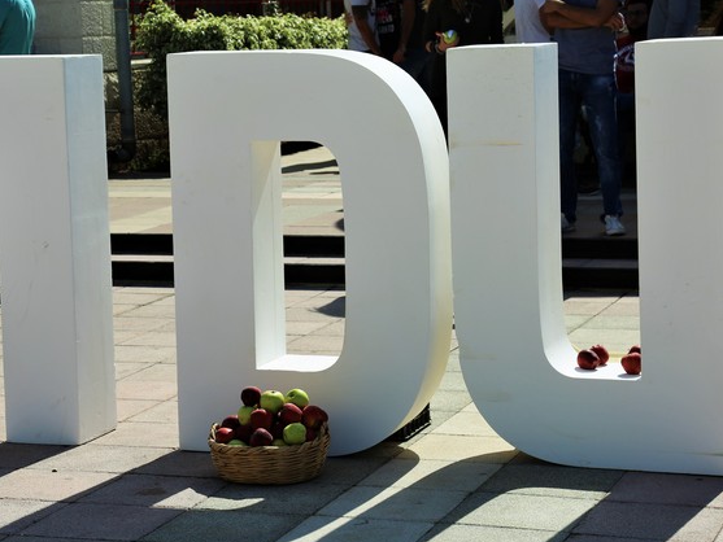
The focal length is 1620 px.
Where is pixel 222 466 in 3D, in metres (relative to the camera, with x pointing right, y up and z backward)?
(-0.50, -0.70, -5.76)

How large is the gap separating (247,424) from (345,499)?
19.9 inches

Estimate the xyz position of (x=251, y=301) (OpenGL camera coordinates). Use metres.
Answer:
(-0.42, -0.12, -6.17)

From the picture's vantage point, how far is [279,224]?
6314 mm

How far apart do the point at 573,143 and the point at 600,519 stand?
5.18m

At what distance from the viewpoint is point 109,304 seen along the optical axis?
6.55 meters

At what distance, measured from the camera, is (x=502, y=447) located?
243 inches

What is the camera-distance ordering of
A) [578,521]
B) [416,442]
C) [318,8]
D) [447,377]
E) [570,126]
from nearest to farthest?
[578,521]
[416,442]
[447,377]
[570,126]
[318,8]

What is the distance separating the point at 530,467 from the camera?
591 cm

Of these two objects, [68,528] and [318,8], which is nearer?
[68,528]

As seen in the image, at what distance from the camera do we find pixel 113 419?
665 cm

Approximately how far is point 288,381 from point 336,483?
21.4 inches

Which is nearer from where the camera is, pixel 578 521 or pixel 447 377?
pixel 578 521

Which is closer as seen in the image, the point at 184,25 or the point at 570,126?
the point at 570,126

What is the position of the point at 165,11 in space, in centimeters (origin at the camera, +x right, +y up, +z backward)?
(-181, 241, -1490)

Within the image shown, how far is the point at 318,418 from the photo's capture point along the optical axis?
5.85m

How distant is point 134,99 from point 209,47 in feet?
3.15

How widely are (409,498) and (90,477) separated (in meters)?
1.23

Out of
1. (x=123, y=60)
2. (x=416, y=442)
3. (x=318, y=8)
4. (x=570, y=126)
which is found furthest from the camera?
(x=318, y=8)

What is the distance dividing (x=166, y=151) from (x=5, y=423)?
8.52 m

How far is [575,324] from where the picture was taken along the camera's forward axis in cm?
852

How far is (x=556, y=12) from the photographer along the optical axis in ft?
32.6

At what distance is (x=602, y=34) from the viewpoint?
9.94 m
